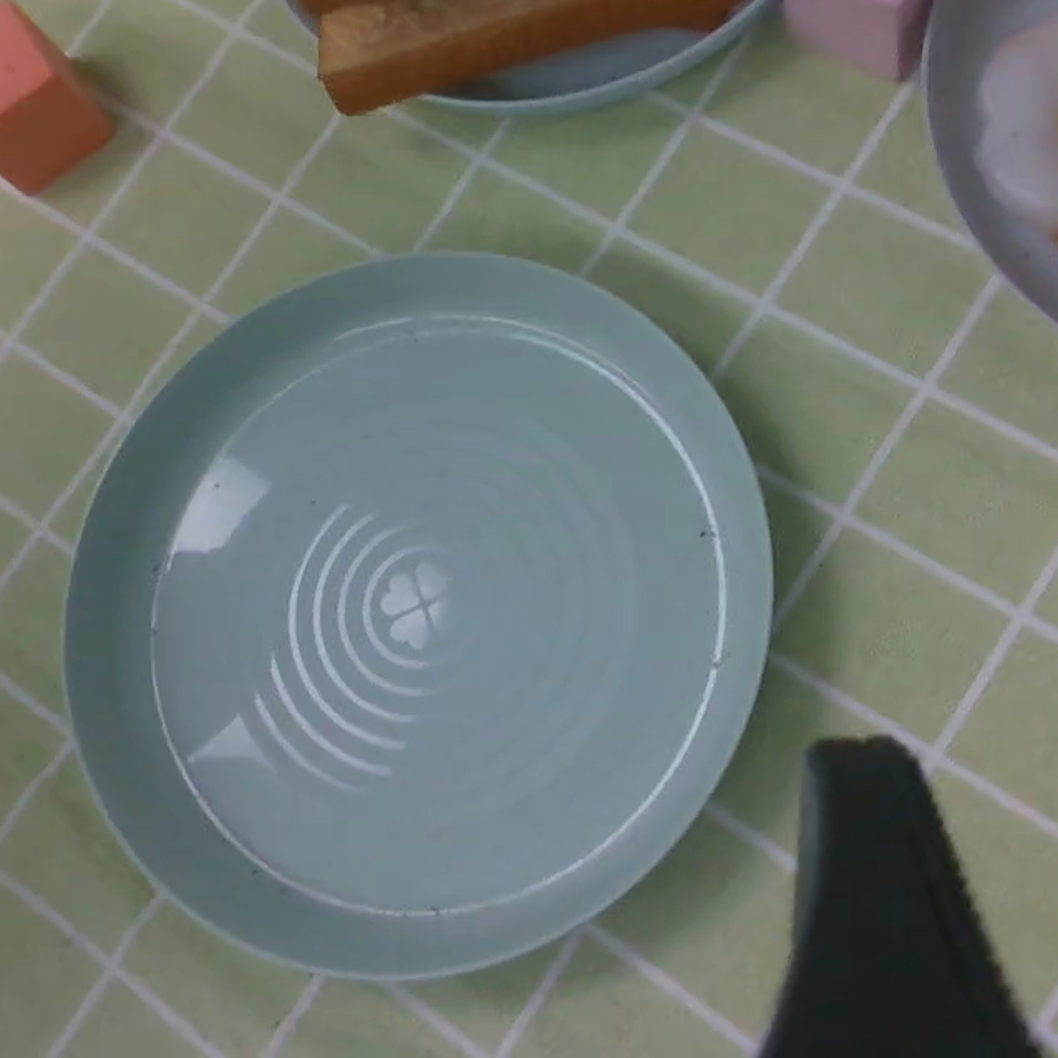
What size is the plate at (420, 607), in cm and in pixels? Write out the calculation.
Real span ≈ 18.9 cm
Edges: (417, 257), (417, 977)
Span in pixels = 977 − 257 = 720 px
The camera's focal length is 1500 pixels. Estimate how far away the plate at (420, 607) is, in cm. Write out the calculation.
Distance = focal length × real span ÷ span in pixels = 1500 × 18.9 ÷ 720 = 39.4 cm
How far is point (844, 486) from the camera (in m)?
0.38
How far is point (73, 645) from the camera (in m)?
0.40
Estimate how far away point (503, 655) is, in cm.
38.5
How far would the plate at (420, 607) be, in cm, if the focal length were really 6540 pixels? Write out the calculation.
Distance = focal length × real span ÷ span in pixels = 6540 × 18.9 ÷ 720 = 171.7 cm
